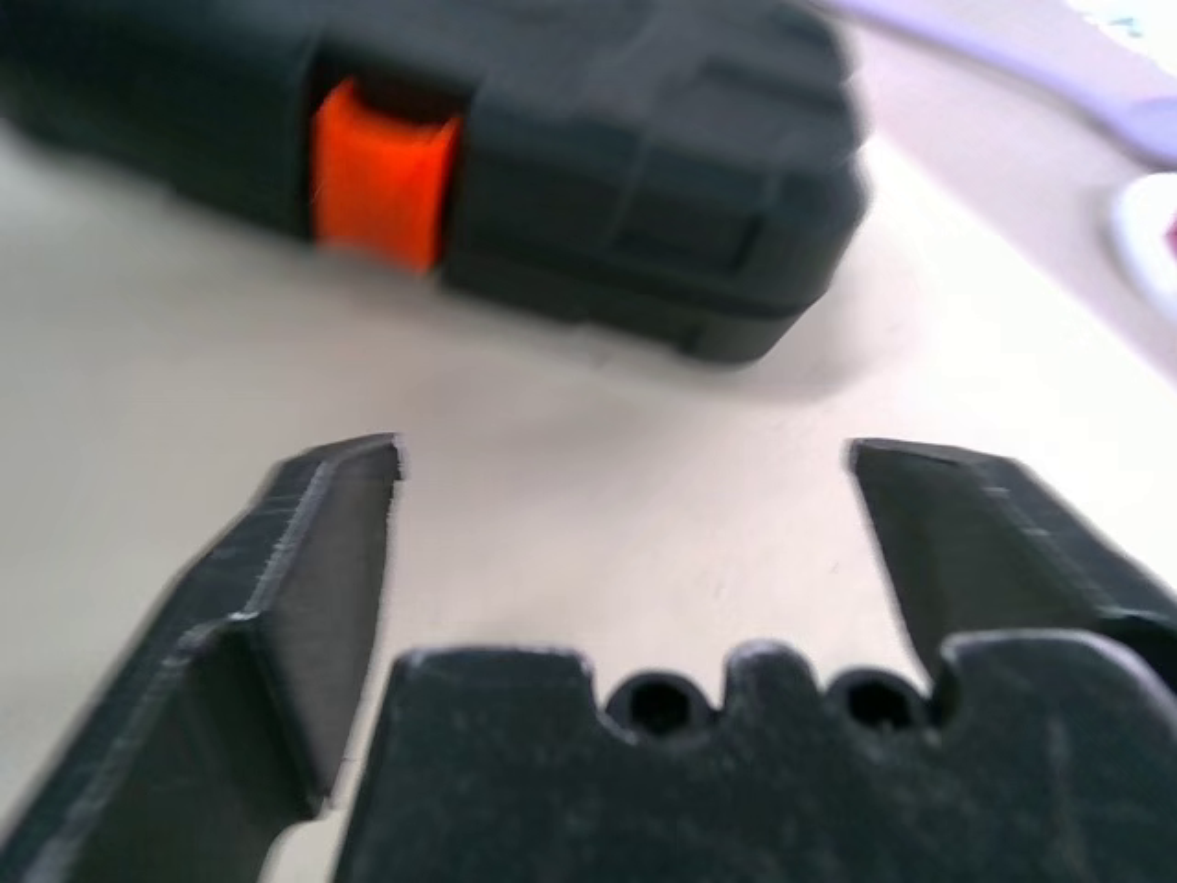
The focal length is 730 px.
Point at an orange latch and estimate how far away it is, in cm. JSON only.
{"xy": [377, 166], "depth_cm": 16.1}
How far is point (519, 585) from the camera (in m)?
0.143
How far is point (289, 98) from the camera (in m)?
0.158
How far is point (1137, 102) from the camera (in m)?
0.373
